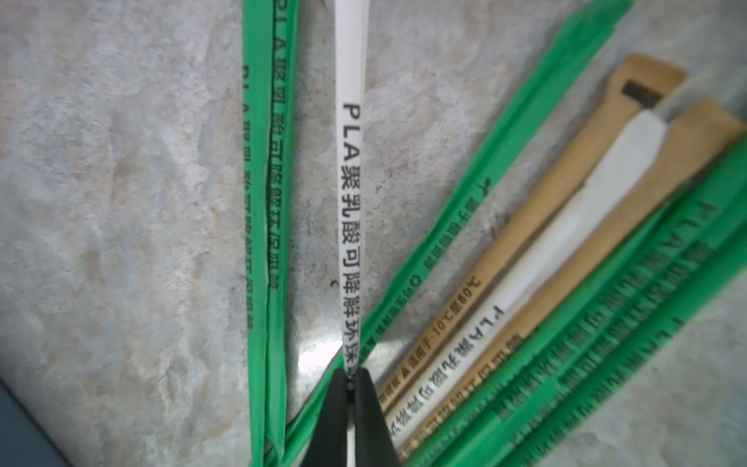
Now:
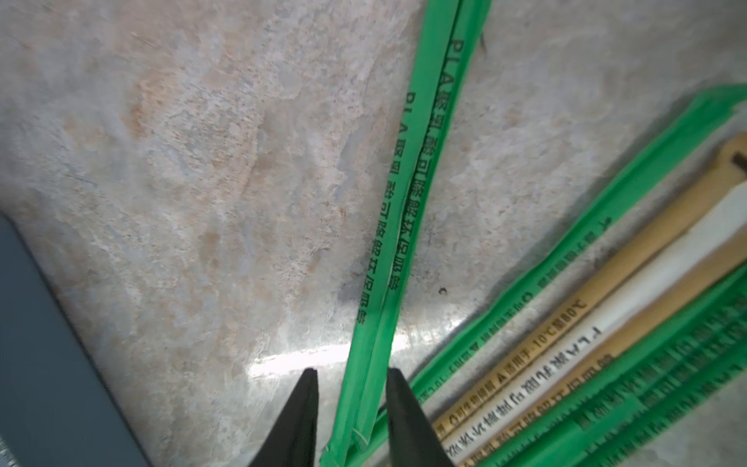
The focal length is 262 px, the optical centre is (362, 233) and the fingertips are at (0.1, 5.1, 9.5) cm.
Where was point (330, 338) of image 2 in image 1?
[231, 347]
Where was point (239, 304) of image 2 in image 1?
[135, 321]
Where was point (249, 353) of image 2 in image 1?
[157, 370]
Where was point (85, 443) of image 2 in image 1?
out of view
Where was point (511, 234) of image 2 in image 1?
[393, 211]
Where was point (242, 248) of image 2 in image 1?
[124, 262]
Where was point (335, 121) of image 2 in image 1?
[184, 111]
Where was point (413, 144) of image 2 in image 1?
[259, 125]
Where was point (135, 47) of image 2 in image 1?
out of view
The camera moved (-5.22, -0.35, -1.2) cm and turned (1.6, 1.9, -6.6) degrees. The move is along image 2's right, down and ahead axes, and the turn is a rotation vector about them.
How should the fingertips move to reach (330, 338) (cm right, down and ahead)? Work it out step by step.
Match in image 1: (231, 347)
Lens distortion: small
Corrected for the turn = (231, 347) rotated by (-1.6, -1.9, 6.6) degrees = (205, 341)
Shift in x = 205 − 330 = -125 px
Pixels from centre = 205 − 362 = -157 px
Depth = (focal length × move right − pixels from centre × move ahead) / shift = (262 × (-5.22) − (-157) × (-1.2)) / (-125) = (-1367.64 − 188.4) / (-125) = -1556.04 / (-125) = 12.4 cm
Right of the camera ≈ -1.5 cm
Down from the camera ≈ 4.7 cm
Offset = (right, down, depth) − fingertips = (-1.5, 4.7, 12.4) − (0.1, 5.1, 9.5) = (-1.6, -0.4, 2.9) cm
Between the fingers? no
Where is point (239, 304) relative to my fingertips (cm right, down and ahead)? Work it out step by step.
Match in image 1: (135, 321)
Lens distortion: small
Corrected for the turn = (135, 321) rotated by (-1.6, -1.9, 6.6) degrees = (108, 304)
Shift in x = 108 − 239 = -131 px
Pixels from centre = 108 − 362 = -254 px
Depth = (focal length × move right − pixels from centre × move ahead) / shift = (262 × (-5.22) − (-254) × (-1.2)) / (-131) = (-1367.64 − 304.8) / (-131) = -1672.44 / (-131) = 12.8 cm
Right of the camera ≈ -6.0 cm
Down from the camera ≈ 3.2 cm
Offset = (right, down, depth) − fingertips = (-6.0, 3.2, 12.8) − (0.1, 5.1, 9.5) = (-6.1, -1.9, 3.3) cm
Between the fingers? no
